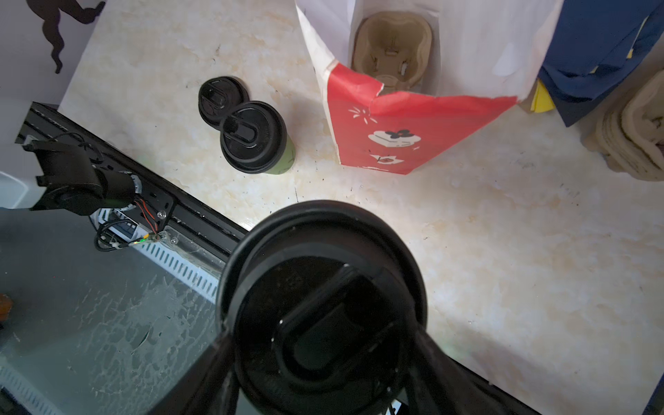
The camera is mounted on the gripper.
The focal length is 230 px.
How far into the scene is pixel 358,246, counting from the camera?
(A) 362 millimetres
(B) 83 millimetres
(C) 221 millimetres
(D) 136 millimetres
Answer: (B) 83 millimetres
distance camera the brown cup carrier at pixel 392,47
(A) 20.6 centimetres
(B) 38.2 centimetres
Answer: (B) 38.2 centimetres
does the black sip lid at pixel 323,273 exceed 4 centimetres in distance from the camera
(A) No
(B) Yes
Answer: (B) Yes
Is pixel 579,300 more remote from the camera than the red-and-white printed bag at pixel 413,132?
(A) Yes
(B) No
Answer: (A) Yes
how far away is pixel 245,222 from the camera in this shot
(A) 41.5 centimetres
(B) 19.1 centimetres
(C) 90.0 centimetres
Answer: (A) 41.5 centimetres
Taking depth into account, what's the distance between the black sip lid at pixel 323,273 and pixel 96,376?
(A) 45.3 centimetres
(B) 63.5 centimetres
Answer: (B) 63.5 centimetres
